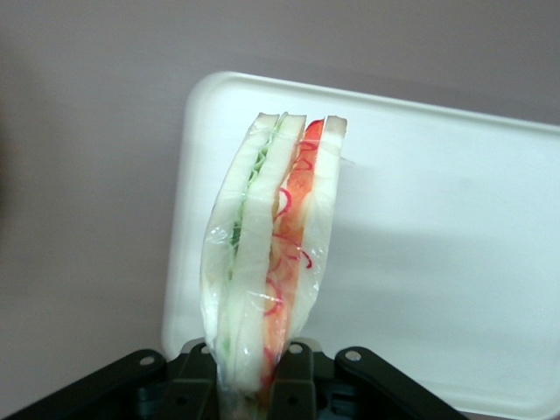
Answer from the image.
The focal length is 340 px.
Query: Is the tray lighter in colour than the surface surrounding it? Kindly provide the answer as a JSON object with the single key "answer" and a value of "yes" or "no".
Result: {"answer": "yes"}
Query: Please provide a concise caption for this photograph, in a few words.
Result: Gripper holding a wrapped sandwich over a white tray
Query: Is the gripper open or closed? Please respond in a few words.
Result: Closed around an item
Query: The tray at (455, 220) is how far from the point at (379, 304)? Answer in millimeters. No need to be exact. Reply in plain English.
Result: The straight-line distance between the point at (379, 304) and the tray at (455, 220) is 102 millimeters.
